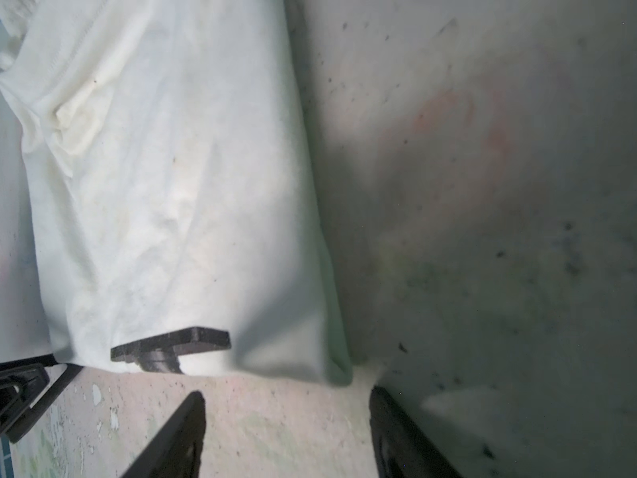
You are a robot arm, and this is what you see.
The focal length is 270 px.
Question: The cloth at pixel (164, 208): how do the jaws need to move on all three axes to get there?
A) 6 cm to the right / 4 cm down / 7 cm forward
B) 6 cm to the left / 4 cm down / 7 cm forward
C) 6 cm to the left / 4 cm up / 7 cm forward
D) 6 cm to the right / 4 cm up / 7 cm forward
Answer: C

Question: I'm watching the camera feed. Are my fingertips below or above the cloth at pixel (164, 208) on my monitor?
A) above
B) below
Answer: B

